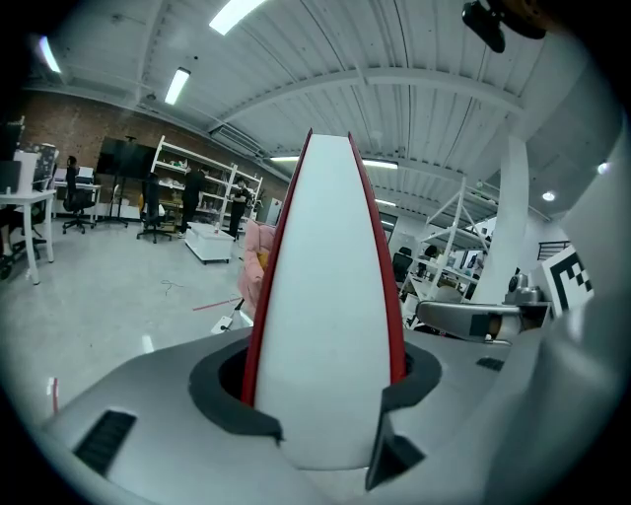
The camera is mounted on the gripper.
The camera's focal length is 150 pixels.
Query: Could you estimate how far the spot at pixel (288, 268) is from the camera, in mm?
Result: 74 millimetres.
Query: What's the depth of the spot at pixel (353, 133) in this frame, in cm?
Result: 232.8 centimetres.
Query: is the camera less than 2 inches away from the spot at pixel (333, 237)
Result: No.
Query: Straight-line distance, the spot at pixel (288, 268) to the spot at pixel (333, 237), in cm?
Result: 3.1 centimetres.
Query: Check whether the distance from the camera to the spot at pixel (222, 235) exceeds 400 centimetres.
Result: No.
